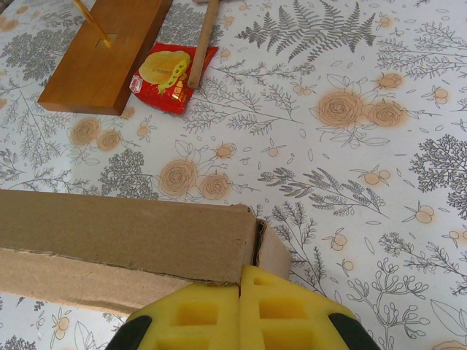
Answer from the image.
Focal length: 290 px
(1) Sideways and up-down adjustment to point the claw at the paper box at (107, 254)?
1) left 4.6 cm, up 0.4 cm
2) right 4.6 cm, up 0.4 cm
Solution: 1
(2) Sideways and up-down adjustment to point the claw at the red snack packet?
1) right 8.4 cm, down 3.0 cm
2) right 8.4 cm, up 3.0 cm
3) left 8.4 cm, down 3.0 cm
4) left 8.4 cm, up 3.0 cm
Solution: 4
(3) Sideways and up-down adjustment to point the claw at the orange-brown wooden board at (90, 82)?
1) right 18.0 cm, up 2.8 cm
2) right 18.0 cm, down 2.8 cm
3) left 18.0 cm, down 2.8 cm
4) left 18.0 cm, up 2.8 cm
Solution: 4
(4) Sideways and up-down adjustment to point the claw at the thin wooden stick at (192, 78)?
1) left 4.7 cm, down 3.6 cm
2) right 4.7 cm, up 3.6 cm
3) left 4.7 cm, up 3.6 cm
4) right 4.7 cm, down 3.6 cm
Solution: 3
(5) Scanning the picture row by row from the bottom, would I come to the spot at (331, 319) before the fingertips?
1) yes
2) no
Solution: 1
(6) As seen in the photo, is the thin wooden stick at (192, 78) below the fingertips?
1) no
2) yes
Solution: 1
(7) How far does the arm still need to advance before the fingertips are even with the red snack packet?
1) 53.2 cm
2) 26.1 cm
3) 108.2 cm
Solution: 2
